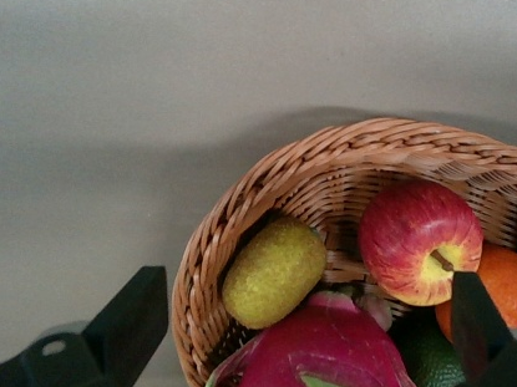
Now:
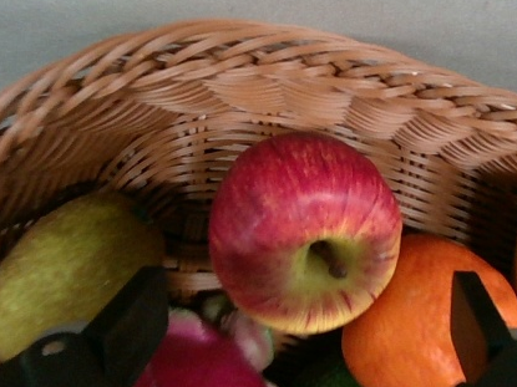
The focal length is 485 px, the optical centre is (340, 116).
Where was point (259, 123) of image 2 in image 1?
[380, 171]
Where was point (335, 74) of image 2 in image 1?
[450, 150]
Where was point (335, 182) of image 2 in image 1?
[450, 213]
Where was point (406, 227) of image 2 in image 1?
hidden
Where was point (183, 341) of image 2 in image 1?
[347, 312]
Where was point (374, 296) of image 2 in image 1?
hidden
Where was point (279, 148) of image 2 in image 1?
[411, 192]
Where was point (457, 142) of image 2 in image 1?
[513, 185]
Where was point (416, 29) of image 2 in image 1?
[482, 107]
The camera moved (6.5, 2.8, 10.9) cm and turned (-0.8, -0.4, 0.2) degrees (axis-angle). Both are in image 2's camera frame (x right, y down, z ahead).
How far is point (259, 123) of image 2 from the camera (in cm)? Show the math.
Match in image 1: (380, 171)
Lens distortion: small
Without the rotation = (380, 171) rotated by (0.8, 0.4, -0.2) degrees = (384, 164)
Disparity in x = 384 − 259 = 125 px
Pixels from centre = 384 − 340 = 44 px
Depth = (focal length × move right − pixels from centre × move ahead) / disparity = (485 × 6.5 − 44 × 10.9) / 125 = (3152.5 − 479.6) / 125 = 2672.9 / 125 = 21.4 cm
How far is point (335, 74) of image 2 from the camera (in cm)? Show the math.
Match in image 1: (450, 150)
Lens distortion: small
Without the rotation = (450, 150) rotated by (0.8, 0.4, -0.2) degrees = (454, 143)
Disparity in x = 454 − 335 = 119 px
Pixels from centre = 454 − 340 = 114 px
Depth = (focal length × move right − pixels from centre × move ahead) / disparity = (485 × 6.5 − 114 × 10.9) / 119 = (3152.5 − 1242.6) / 119 = 1909.9 / 119 = 16.0 cm
